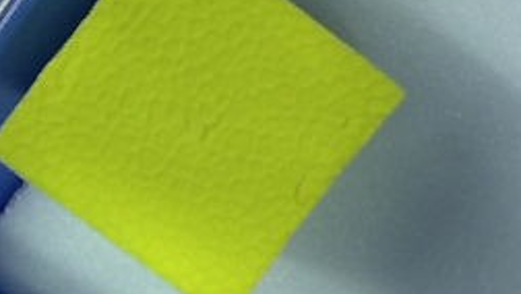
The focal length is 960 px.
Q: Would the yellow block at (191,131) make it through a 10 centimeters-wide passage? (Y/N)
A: Y
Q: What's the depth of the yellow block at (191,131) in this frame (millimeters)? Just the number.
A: 191
